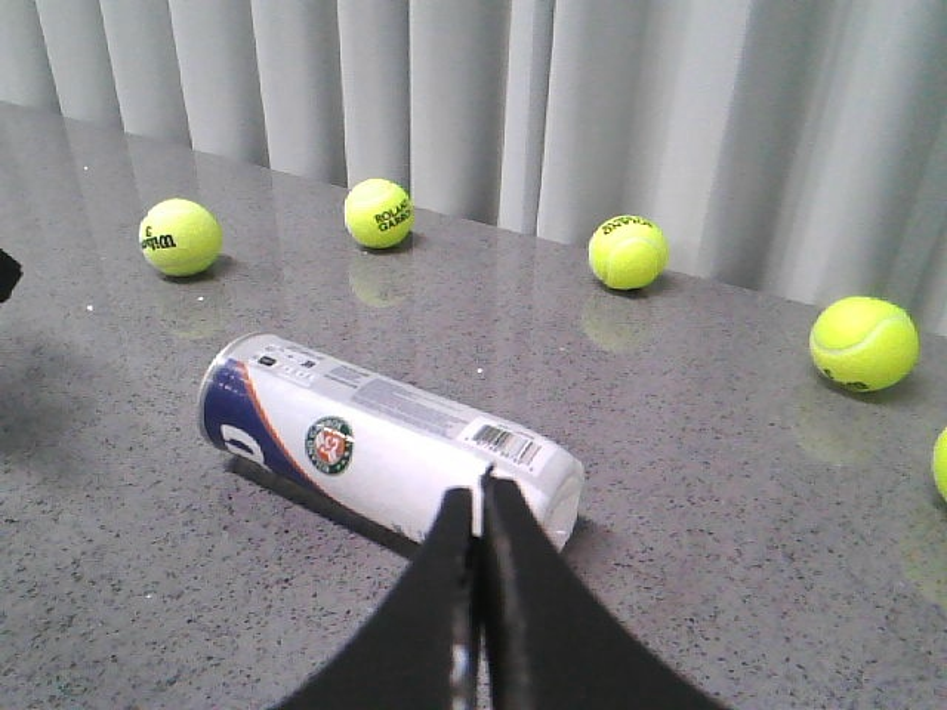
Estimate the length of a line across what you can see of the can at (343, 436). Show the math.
Physical size ≈ 21.2 cm
Opposite edges: (202, 385), (574, 521)
Apparent size = √((574 − 202)² + (521 − 385)²) = 396 px
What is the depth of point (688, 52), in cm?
63.0
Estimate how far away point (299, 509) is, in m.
0.406
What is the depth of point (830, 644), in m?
0.343
